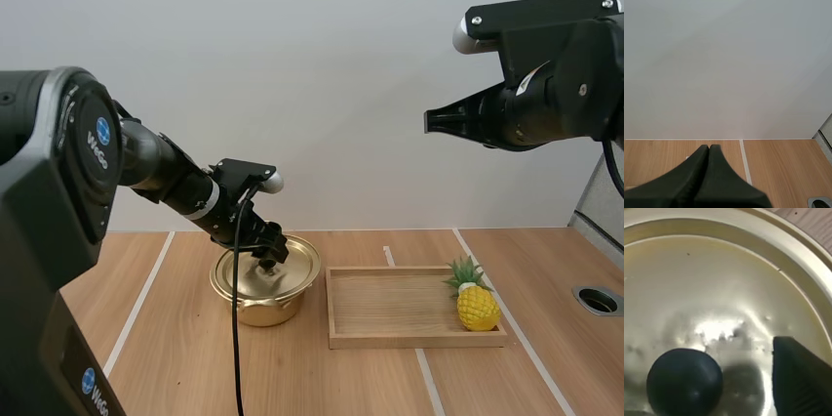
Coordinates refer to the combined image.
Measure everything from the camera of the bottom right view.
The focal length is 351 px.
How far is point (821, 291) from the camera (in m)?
0.16
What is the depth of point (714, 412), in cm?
13.4
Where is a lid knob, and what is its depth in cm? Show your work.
Location: (685, 384)
Edge pixels: (646, 386), (723, 386)
Size in the image = 723 - 646 = 77 px
Real size ≈ 2.6 cm
Distance from the camera = focal length · real size / size in the image = 351 · 2.6 / 77 = 11.9 cm
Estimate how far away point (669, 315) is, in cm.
14.8
